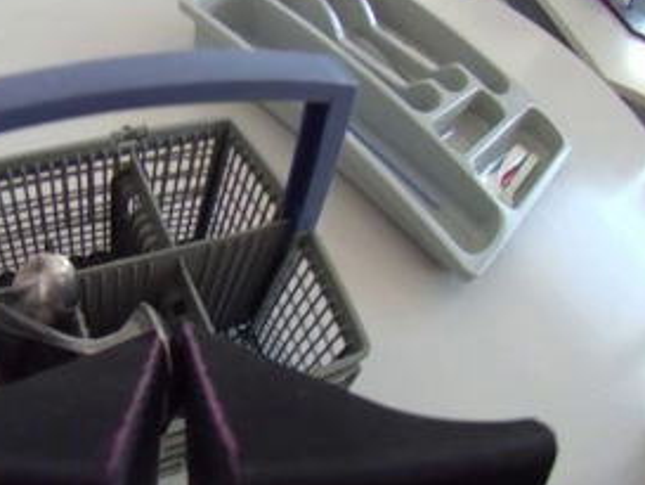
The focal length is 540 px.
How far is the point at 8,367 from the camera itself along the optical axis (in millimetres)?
196

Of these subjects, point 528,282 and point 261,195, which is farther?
point 528,282

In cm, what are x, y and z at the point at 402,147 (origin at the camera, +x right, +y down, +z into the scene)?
(7.5, -8.4, 48.2)

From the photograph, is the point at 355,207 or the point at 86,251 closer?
the point at 86,251

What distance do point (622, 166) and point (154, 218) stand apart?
649mm

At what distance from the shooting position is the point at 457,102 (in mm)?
502

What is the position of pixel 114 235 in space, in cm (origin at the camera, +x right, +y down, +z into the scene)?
(-11.1, -0.3, 27.2)

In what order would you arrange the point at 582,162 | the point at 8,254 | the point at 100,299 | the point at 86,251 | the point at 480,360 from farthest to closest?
the point at 582,162 > the point at 480,360 > the point at 86,251 > the point at 8,254 > the point at 100,299

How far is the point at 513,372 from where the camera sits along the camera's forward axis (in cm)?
39.6

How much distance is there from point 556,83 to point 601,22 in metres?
0.498

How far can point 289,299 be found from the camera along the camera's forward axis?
0.898 ft

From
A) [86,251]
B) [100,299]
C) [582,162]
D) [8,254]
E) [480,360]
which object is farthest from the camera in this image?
[582,162]

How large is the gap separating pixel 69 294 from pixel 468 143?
432 mm

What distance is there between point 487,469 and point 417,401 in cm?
32.7

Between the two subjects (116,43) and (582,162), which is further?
(582,162)

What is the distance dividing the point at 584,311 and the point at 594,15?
35.06 inches

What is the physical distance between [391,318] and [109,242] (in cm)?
20.8

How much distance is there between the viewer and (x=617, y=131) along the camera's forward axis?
0.708 metres

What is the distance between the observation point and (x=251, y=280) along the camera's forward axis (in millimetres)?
269

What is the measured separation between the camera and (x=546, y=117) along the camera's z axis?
0.569m

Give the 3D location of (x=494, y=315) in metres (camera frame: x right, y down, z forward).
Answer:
(0.143, 0.060, 0.422)

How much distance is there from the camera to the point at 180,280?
22.3 centimetres

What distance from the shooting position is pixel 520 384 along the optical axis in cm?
39.1
